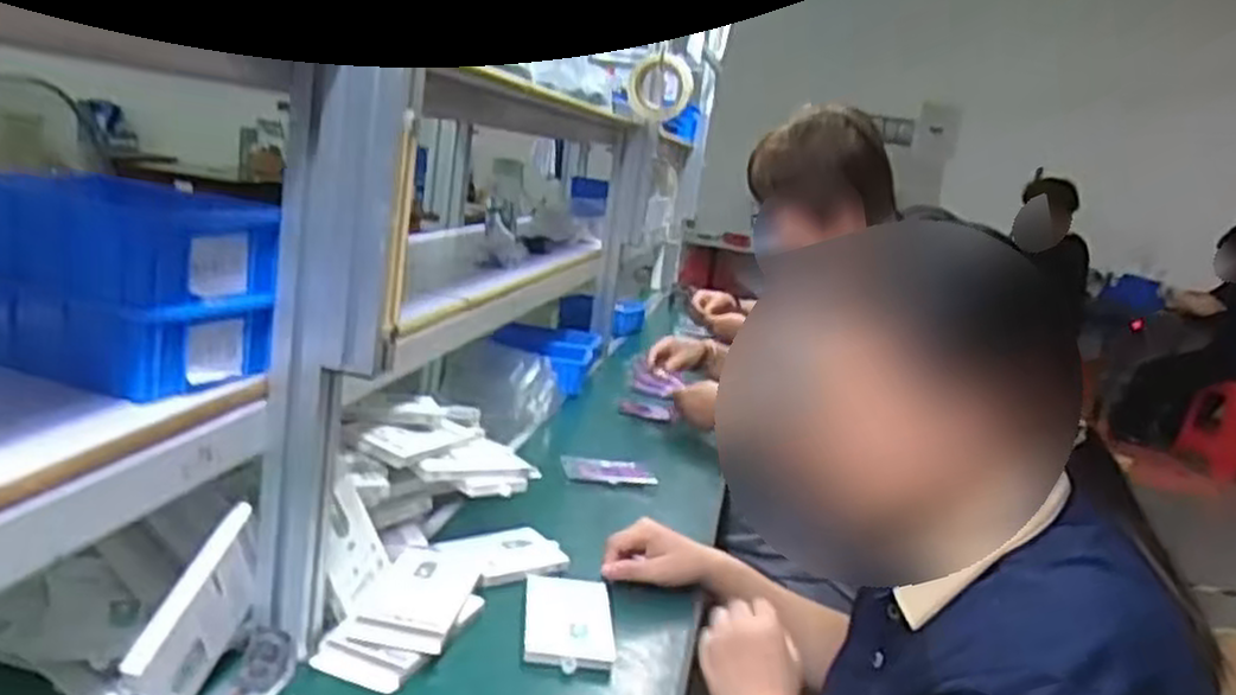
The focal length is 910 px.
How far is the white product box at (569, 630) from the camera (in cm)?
83.4
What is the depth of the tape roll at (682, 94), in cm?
172.2
